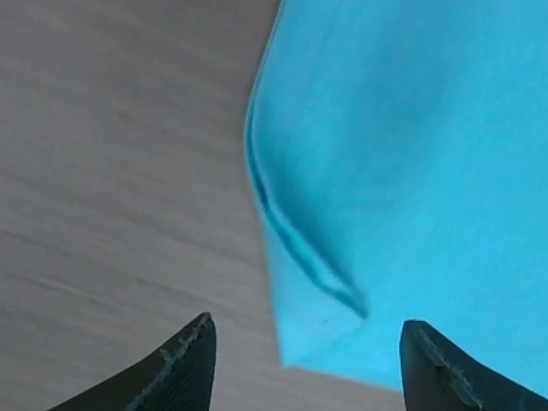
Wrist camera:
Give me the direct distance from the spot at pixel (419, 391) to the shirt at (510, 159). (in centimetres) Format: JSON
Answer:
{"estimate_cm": 13}
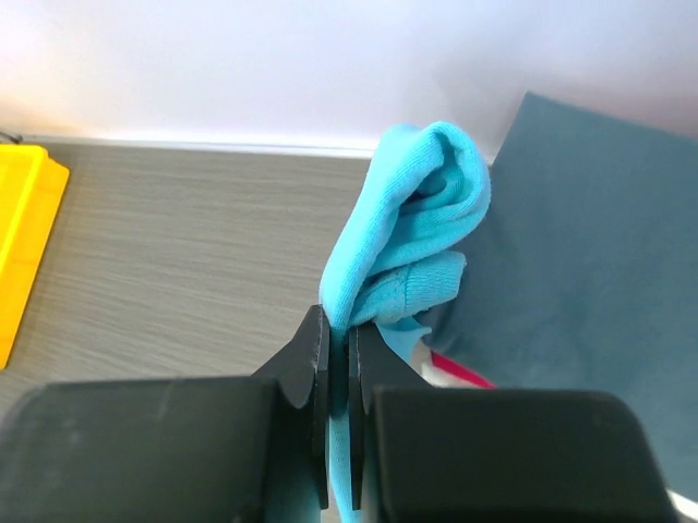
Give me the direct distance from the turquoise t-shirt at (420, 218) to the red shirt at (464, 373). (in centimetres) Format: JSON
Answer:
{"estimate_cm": 21}
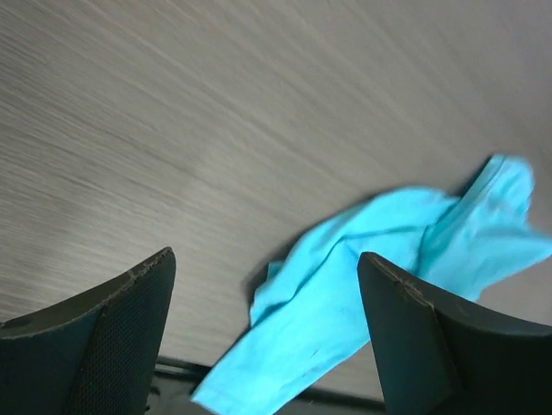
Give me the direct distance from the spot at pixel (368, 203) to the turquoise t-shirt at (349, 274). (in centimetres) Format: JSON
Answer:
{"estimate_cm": 8}
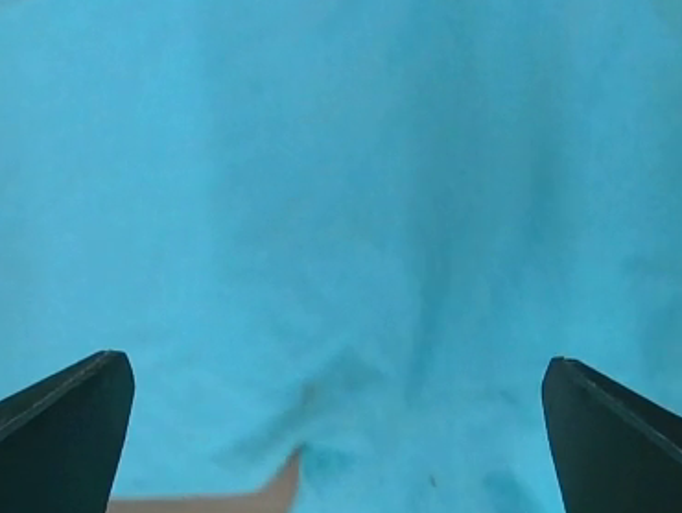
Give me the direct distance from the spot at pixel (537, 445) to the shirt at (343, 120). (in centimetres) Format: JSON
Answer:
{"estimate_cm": 17}
